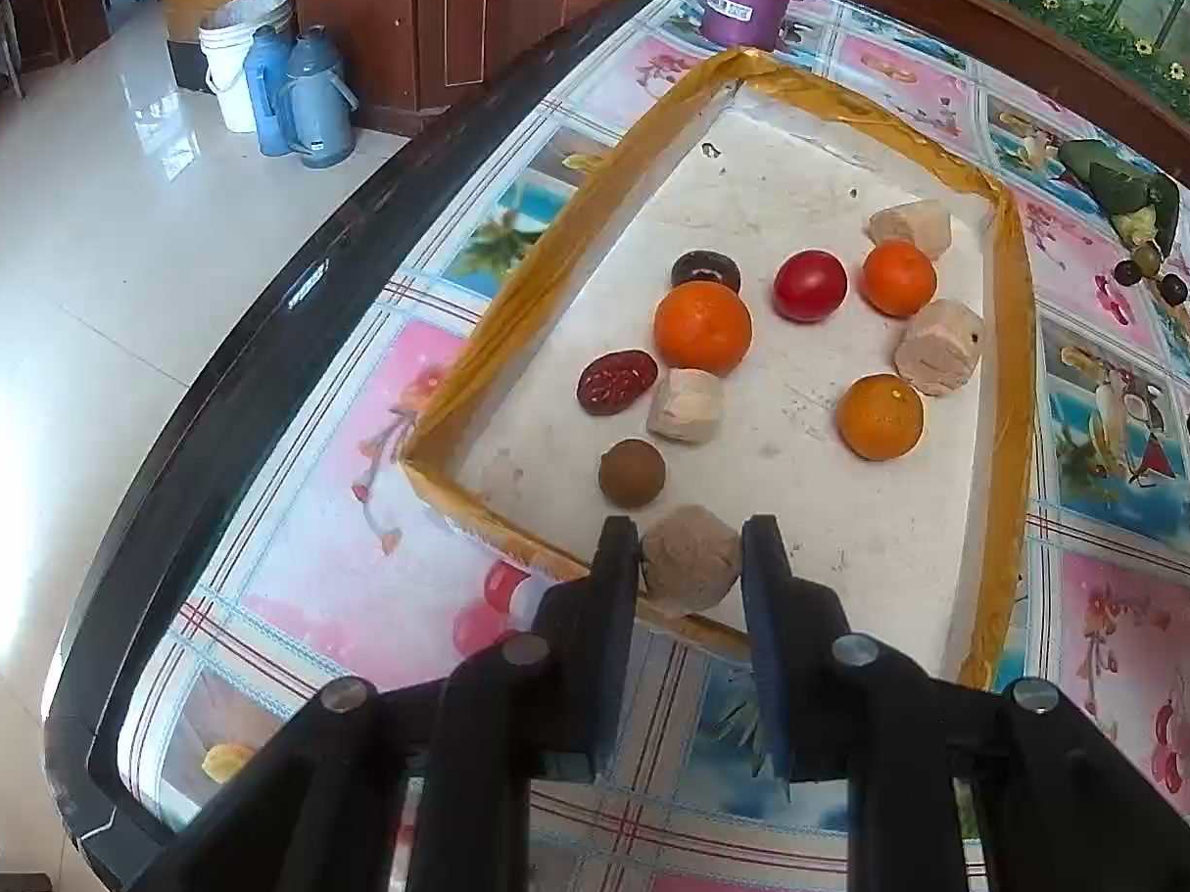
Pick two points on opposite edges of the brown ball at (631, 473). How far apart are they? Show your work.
Actual span ~ 2.1 cm
Opposite edges: (598, 473), (665, 473)
Span in pixels = 665 - 598 = 67 px
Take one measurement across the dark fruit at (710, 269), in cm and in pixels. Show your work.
Actual span ~ 2.7 cm
Opposite edges: (673, 266), (739, 272)
Span in pixels = sqrt((739 - 673)**2 + (272 - 266)**2) = 66 px
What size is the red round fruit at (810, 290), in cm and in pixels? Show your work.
Actual span ~ 3.0 cm
Opposite edges: (810, 250), (810, 321)
Span in pixels = 321 - 250 = 71 px
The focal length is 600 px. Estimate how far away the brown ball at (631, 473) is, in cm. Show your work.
Distance from the camera = focal length * actual span / span in pixels = 600 * 2.1 / 67 = 18.8 cm
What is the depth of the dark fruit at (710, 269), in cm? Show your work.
Distance from the camera = focal length * actual span / span in pixels = 600 * 2.7 / 66 = 24.5 cm
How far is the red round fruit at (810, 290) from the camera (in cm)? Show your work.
Distance from the camera = focal length * actual span / span in pixels = 600 * 3.0 / 71 = 25.4 cm
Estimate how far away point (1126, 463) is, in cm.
26.2
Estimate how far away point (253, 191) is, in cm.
122.1
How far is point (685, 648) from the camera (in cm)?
17.3
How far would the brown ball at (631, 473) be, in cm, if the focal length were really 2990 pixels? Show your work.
Distance from the camera = focal length * actual span / span in pixels = 2990 * 2.1 / 67 = 93.7 cm
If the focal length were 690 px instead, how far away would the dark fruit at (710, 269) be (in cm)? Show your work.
Distance from the camera = focal length * actual span / span in pixels = 690 * 2.7 / 66 = 28.2 cm
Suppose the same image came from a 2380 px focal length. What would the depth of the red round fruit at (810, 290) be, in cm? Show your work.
Distance from the camera = focal length * actual span / span in pixels = 2380 * 3.0 / 71 = 100.6 cm
